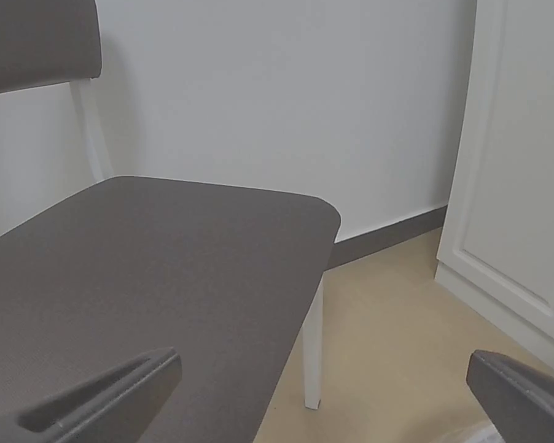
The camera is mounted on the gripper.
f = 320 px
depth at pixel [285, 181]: 0.754 meters.
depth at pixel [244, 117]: 0.644 meters.
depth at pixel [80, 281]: 0.253 meters.
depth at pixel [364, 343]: 0.703 meters.
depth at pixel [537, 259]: 0.531 meters.
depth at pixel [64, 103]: 0.496 meters.
